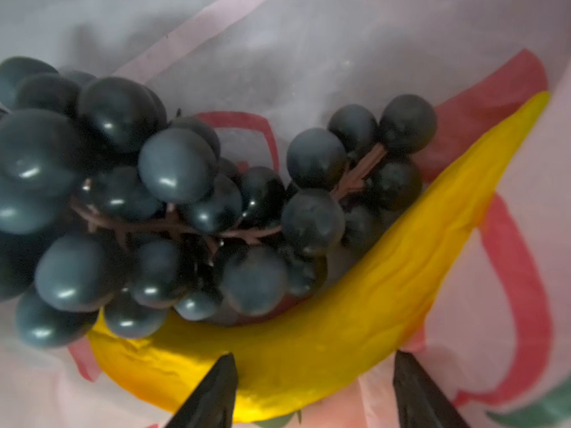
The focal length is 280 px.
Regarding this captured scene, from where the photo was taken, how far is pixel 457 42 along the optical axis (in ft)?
0.301

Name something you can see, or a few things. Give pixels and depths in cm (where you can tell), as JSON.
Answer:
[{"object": "banana", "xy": [329, 333]}, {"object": "grapes", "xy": [109, 205], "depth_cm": 8.3}]

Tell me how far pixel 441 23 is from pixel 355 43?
30mm

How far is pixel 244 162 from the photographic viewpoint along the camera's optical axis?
0.384 feet

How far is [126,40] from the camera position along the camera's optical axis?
0.395 ft

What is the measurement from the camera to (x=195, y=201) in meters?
0.084

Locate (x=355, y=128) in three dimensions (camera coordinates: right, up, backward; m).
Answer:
(0.023, 0.026, -0.090)

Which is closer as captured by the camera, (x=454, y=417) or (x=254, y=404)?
(x=454, y=417)

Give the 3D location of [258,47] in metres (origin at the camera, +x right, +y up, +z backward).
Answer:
(-0.010, 0.060, -0.108)

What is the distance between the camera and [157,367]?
0.111 metres

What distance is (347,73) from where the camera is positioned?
102 mm

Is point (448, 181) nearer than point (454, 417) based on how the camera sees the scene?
No

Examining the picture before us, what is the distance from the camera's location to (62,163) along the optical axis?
0.244ft

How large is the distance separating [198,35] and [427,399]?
136mm

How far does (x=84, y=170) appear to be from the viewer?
0.079 meters

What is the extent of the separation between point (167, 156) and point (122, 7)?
84 millimetres

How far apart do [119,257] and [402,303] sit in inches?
3.29
